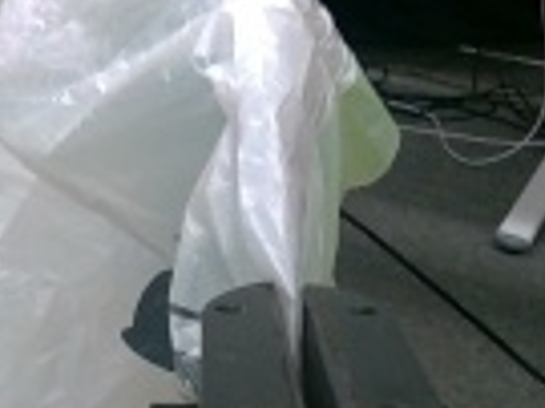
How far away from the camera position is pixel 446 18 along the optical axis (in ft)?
7.338

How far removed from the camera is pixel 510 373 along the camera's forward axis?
58.44 inches

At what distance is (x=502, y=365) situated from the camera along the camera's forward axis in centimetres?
149.6

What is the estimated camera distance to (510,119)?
2210 millimetres
